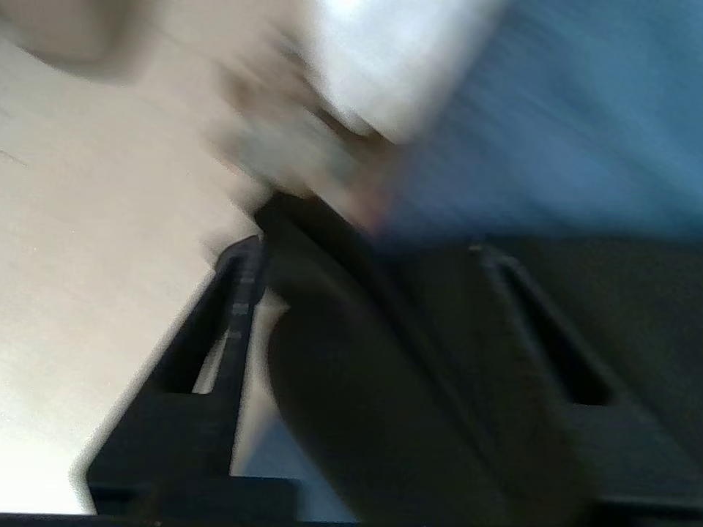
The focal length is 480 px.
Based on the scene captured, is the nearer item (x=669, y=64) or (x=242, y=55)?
(x=669, y=64)

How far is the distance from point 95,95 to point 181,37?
18.4 cm

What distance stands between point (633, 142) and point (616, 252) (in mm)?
51

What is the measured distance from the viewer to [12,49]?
2.485 ft

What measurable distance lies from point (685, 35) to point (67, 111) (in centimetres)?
83.8

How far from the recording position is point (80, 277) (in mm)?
727

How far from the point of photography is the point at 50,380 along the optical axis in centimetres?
69.7

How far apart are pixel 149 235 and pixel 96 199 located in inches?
4.03

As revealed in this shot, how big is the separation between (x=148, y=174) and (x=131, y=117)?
105 mm

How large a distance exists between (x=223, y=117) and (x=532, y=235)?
0.73 metres

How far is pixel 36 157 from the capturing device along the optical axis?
74.0cm

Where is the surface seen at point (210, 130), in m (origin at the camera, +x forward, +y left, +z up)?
(0.812, 0.245, 0.230)

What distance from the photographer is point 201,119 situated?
81.3 centimetres

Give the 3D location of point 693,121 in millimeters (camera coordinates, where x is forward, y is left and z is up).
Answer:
(217, -151, 63)

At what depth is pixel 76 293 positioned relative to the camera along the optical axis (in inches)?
28.44

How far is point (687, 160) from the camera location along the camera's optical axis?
0.711 feet

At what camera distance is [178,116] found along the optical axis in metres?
0.80

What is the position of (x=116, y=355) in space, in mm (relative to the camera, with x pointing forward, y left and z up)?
(723, 370, -144)

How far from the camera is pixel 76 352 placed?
711mm

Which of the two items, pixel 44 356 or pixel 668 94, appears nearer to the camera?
pixel 668 94
